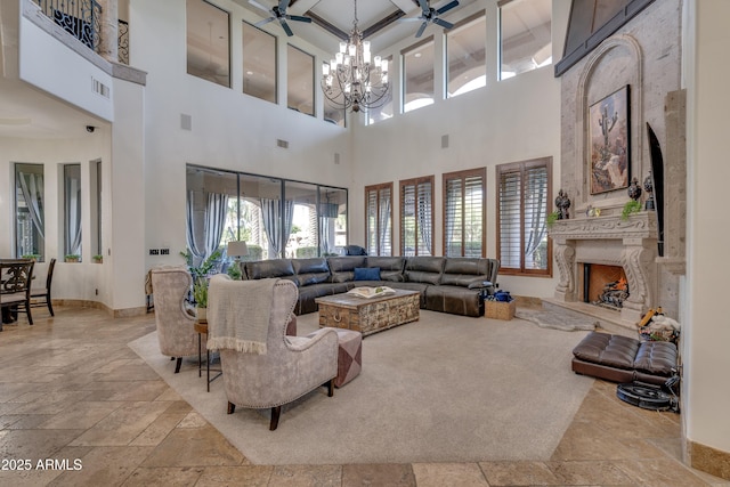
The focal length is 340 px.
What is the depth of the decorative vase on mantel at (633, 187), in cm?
482.4
